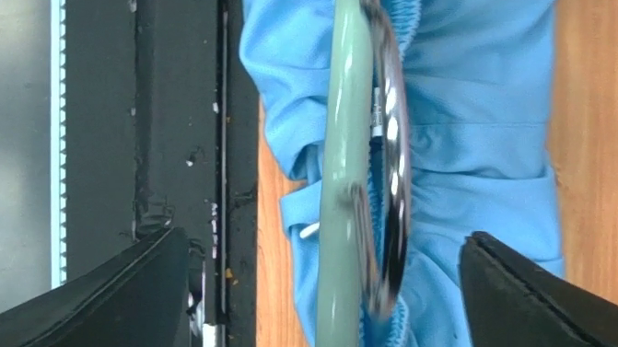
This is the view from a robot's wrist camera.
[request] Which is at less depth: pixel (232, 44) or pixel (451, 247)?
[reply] pixel (451, 247)
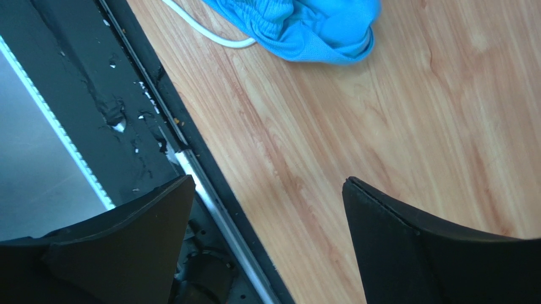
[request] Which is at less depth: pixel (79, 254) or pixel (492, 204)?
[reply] pixel (79, 254)
